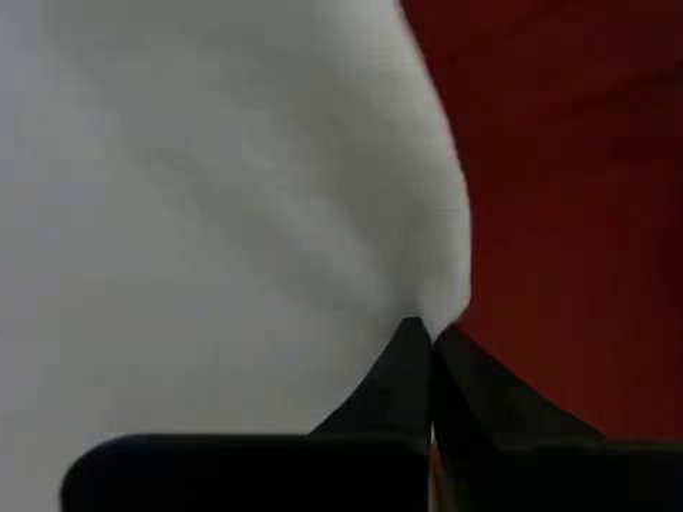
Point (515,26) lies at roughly 0.154 metres from the camera.
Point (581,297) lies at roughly 0.156 metres from the camera.
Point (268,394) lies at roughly 0.181 metres from the camera.
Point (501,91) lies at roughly 0.164 metres from the camera.
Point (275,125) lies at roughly 0.155 metres from the camera.
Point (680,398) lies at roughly 0.137 metres from the camera.
